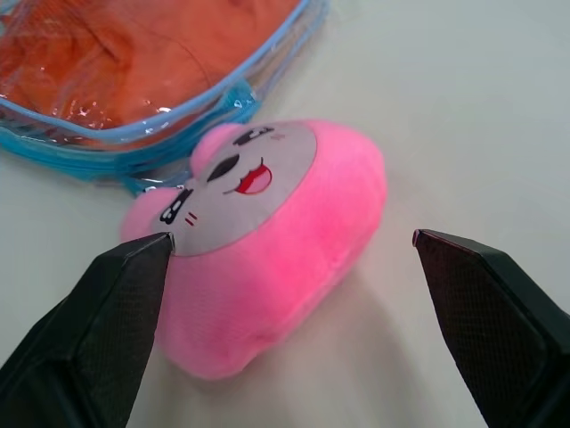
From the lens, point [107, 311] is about 6.2 centimeters away.
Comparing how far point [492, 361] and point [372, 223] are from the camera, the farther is point [372, 223].
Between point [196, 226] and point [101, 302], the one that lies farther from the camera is point [196, 226].
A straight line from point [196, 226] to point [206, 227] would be 0.5 centimeters long.
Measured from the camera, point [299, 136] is 12.3 centimeters away.
